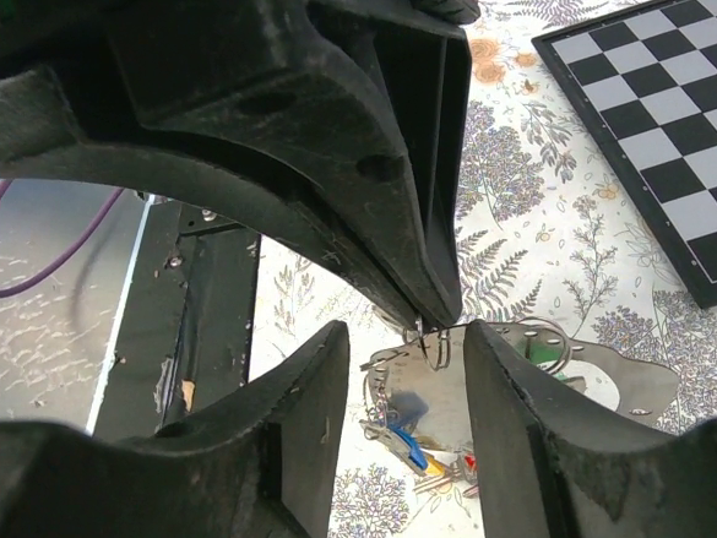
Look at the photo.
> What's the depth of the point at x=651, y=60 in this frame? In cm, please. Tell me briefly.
Somewhere near 44.7cm.
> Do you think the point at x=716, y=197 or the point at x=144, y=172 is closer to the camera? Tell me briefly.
I'd say the point at x=144, y=172.
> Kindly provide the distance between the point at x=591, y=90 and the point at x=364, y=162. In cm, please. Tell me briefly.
Somewhere around 43.4cm.
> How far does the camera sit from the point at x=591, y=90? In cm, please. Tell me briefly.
44.9cm.
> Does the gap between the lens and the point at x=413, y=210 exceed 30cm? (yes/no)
No.
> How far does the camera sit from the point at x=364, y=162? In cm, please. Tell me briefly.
The point at x=364, y=162 sits about 9.3cm away.
